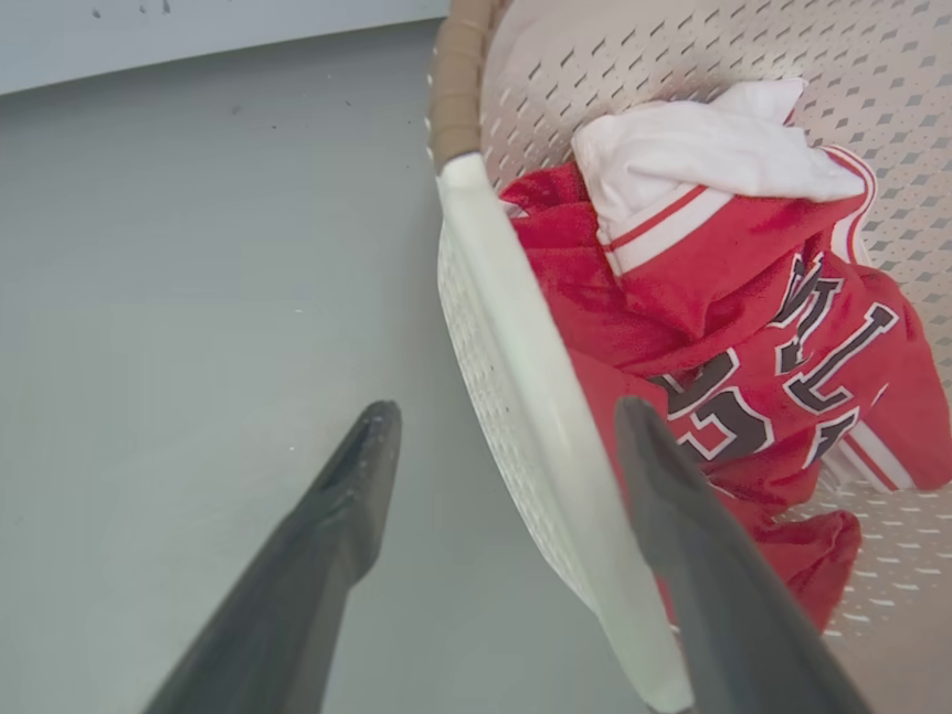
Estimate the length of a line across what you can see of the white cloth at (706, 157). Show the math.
Physical size ≈ 10.4 cm
Opposite edges: (584, 181), (805, 138)
Size in pixels = √((805 − 584)² + (181 − 138)²) = 225 px
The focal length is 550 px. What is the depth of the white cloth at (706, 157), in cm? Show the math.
Distance from the camera = focal length × physical size ÷ size in pixels = 550 × 10.4 ÷ 225 = 25.4 cm
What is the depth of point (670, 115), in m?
0.238
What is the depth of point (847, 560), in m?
0.219
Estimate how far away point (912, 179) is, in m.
0.285
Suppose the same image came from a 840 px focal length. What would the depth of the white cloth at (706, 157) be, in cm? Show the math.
Distance from the camera = focal length × physical size ÷ size in pixels = 840 × 10.4 ÷ 225 = 38.8 cm
